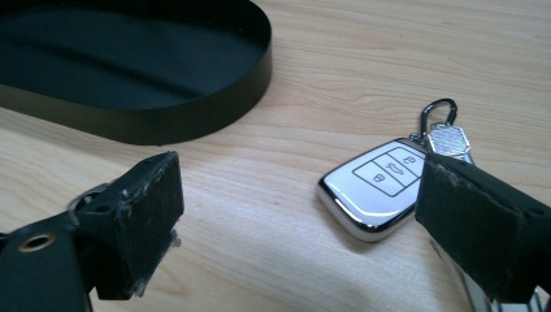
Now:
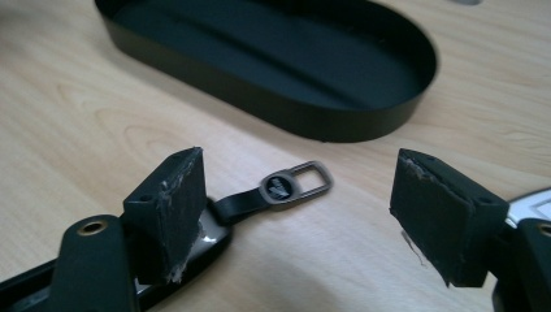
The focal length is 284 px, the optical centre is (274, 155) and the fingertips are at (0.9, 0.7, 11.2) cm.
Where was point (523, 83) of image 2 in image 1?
[379, 47]
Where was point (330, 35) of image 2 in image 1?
[188, 32]
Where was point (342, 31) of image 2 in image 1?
[201, 26]
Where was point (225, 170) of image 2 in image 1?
[44, 198]
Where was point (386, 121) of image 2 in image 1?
[224, 108]
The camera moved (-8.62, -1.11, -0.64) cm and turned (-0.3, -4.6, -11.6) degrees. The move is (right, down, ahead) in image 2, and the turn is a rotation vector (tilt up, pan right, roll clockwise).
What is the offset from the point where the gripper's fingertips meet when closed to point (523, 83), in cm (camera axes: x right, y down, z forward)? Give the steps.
In image 1: (379, 47)
Lens distortion: small
With the camera's turn undone = (379, 47) rotated by (0.3, 4.6, 11.6) degrees = (427, 68)
Disparity in x = 427 − 523 = -96 px
Pixels from centre = 427 − 274 = 153 px
Depth = (focal length × move right − pixels from centre × move ahead) / disparity = (284 × (-8.62) − 153 × (-0.64)) / (-96) = (-2448.08 − (-97.92)) / (-96) = -2350.16 / (-96) = 24.5 cm
Right of the camera ≈ 21.7 cm
Down from the camera ≈ -6.3 cm
From the fingertips = (right, down, depth) − fingertips = (21.7, -6.3, 24.5) − (0.9, 0.7, 11.2) = (20.8, -7.0, 13.3) cm
If I closed now, would that point be between the fingertips? no
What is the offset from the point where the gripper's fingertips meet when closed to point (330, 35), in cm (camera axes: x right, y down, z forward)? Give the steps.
In image 1: (188, 32)
Lens distortion: small
With the camera's turn undone = (188, 32) rotated by (0.3, 4.6, 11.6) degrees = (238, 20)
Disparity in x = 238 − 330 = -92 px
Pixels from centre = 238 − 274 = -36 px
Depth = (focal length × move right − pixels from centre × move ahead) / disparity = (284 × (-8.62) − (-36) × (-0.64)) / (-92) = (-2448.08 − 23.04) / (-92) = -2471.12 / (-92) = 26.9 cm
Right of the camera = (x − centre x) × depth / focal length = (330 − 274) × 26.9 / 284 = 5.3 cm
Down from the camera = (y − centre y) × depth / focal length = (35 − 155) × 26.9 / 284 = -11.4 cm
From the fingertips = (right, down, depth) − fingertips = (5.3, -11.4, 26.9) − (0.9, 0.7, 11.2) = (4.4, -12.1, 15.7) cm
If I closed now, would that point be between the fingertips? no
